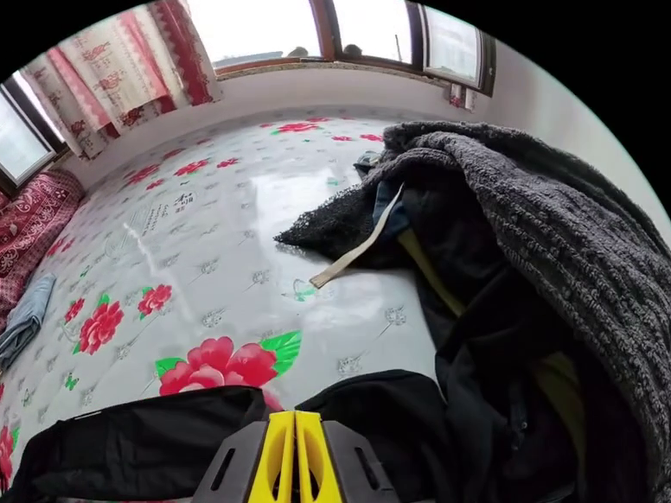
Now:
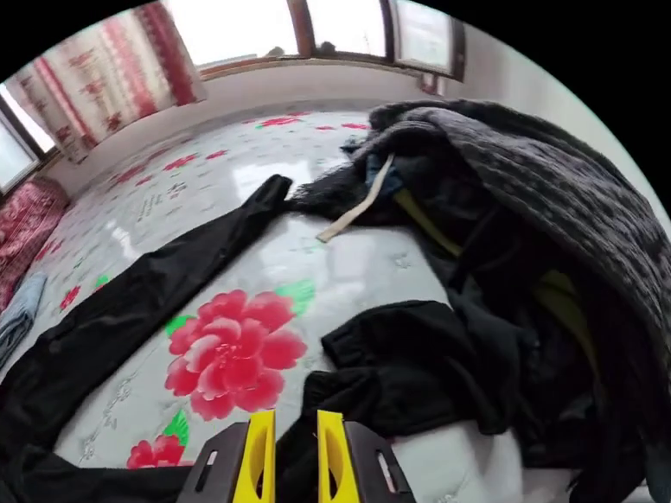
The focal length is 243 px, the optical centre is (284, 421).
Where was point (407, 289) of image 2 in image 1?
[395, 352]
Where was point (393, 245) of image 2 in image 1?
[390, 295]
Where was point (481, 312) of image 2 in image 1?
[463, 393]
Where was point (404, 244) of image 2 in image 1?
[402, 294]
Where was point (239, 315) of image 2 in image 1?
[225, 366]
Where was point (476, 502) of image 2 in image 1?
out of view
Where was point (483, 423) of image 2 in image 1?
out of view
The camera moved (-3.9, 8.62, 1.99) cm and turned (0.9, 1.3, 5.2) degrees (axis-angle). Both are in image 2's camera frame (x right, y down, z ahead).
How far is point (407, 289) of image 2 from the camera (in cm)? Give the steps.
Match in image 1: (395, 352)
Lens distortion: too large to triangulate
Depth ≈ 30.2 cm
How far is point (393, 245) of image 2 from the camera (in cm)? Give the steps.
Match in image 1: (390, 295)
Lens distortion: too large to triangulate
Depth ≈ 32.4 cm
